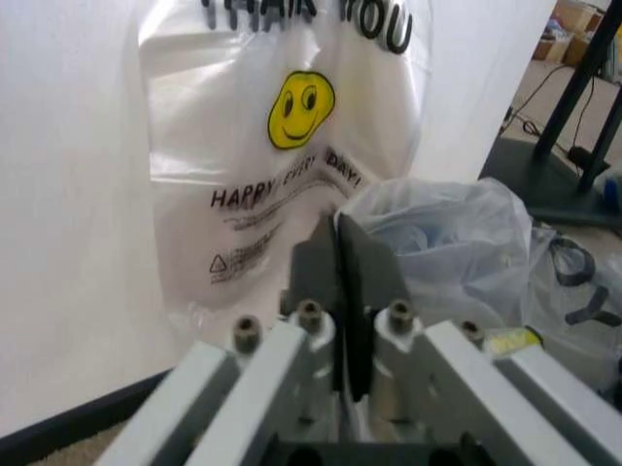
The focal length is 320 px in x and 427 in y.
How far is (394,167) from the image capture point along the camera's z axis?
34.8cm

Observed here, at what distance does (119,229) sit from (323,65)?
24.8 centimetres

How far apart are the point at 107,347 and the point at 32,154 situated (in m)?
0.20

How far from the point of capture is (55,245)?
29.5 centimetres

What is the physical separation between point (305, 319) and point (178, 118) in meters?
0.23

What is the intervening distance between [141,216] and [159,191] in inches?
2.44

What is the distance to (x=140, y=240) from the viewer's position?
33.7cm

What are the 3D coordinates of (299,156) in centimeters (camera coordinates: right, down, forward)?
(-1.1, -6.8, 36.1)

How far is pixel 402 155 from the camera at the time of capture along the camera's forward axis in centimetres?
33.7

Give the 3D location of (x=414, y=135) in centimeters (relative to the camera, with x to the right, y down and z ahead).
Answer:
(10.9, -7.8, 32.6)

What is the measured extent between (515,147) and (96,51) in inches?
60.15

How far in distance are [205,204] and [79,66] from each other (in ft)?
0.41

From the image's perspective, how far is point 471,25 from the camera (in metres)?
0.45

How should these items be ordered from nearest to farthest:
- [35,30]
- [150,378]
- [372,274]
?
1. [372,274]
2. [35,30]
3. [150,378]

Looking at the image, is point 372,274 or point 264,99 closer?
point 372,274

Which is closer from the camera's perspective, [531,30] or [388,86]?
[388,86]

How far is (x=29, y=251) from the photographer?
0.29 metres

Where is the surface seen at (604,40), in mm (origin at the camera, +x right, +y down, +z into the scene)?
(1120, -556, 1187)

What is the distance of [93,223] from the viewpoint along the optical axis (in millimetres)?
304

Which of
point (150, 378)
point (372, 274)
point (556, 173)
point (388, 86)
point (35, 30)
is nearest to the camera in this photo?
point (372, 274)

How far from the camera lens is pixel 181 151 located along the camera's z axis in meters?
0.28

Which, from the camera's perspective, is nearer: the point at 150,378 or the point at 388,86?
the point at 388,86

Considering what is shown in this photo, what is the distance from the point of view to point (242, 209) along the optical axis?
0.32 meters
